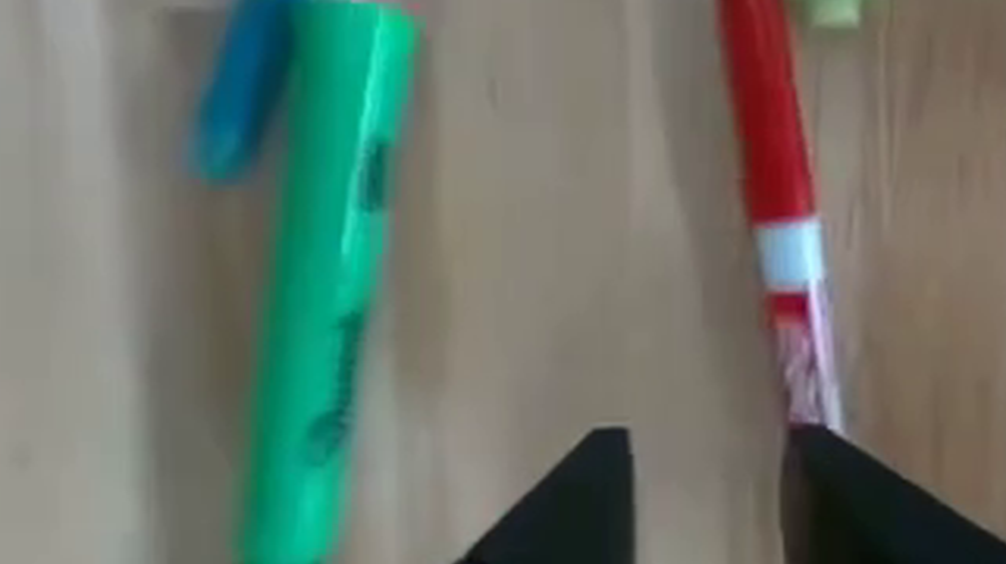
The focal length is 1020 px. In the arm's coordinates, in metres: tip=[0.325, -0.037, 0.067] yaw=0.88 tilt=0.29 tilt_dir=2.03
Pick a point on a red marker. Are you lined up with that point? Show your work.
Red marker: at (769, 167)
Spot straight below the gripper: (627, 351)
Error right in the image ≈ 0.025 m
Error up in the image ≈ 0.034 m
Image right, in the arm's axes = (cos(yaw), sin(yaw)) = (cos(0.88), sin(0.88)) = (0.637, 0.771)
Image up, in the arm's axes = (-sin(yaw), cos(yaw)) = (-0.771, 0.637)
Move = error right · image right + error up · image up = 0.025 · (0.637, 0.771) + 0.034 · (-0.771, 0.637) = (-0.010, 0.041) m
Goal = tip + move = (0.325, -0.037) + (-0.010, 0.041) = (0.315, 0.004) m
Distance to move = √((-0.010)² + 0.041²) = 0.042 m
Lined up (within 0.02 m)? 0.042 ≥ 0.02, so no
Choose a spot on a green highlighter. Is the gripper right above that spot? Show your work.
Green highlighter: at (305, 324)
Spot straight below the gripper: (627, 351)
Error right in the image ≈ -0.055 m
Error up in the image ≈ 0.008 m
Image right, in the arm's axes = (cos(yaw), sin(yaw)) = (cos(0.88), sin(0.88)) = (0.637, 0.771)
Image up, in the arm's axes = (-sin(yaw), cos(yaw)) = (-0.771, 0.637)
Move = error right · image right + error up · image up = -0.055 · (0.637, 0.771) + 0.008 · (-0.771, 0.637) = (-0.041, -0.037) m
Goal = tip + move = (0.325, -0.037) + (-0.041, -0.037) = (0.284, -0.074) m
Distance to move = √((-0.041)² + (-0.037)²) = 0.055 m
Lined up (within 0.02 m)? 0.055 ≥ 0.02, so no
